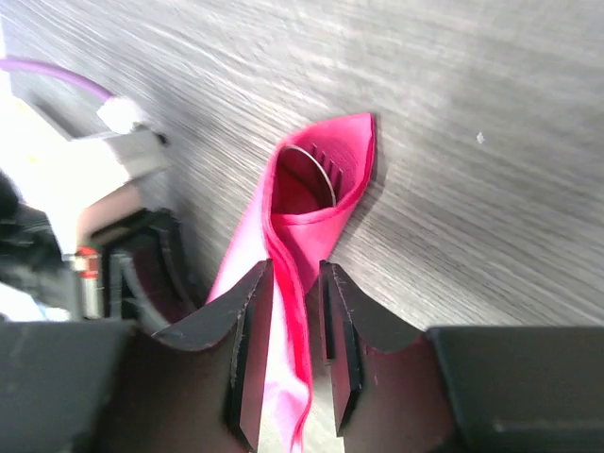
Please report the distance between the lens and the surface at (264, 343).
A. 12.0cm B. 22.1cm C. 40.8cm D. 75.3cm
A
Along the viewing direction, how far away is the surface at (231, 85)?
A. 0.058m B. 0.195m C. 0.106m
B
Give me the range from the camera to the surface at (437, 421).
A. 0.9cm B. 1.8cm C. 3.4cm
C
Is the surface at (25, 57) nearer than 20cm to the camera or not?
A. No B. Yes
A
